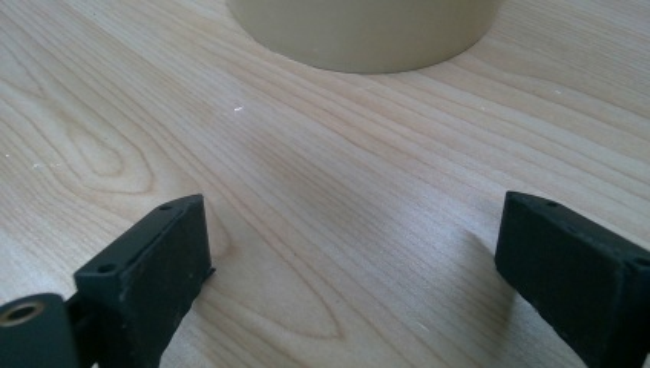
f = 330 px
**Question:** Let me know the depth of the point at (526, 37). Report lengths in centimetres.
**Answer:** 14.6 cm

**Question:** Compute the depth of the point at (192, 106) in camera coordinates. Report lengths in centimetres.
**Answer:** 12.7 cm

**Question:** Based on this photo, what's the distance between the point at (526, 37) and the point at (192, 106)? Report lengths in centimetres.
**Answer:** 14.5 cm

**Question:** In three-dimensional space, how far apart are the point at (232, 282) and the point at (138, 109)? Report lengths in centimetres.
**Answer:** 7.8 cm

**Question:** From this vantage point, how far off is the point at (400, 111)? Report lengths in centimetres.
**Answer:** 12.6 cm

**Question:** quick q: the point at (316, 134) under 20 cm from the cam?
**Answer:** yes

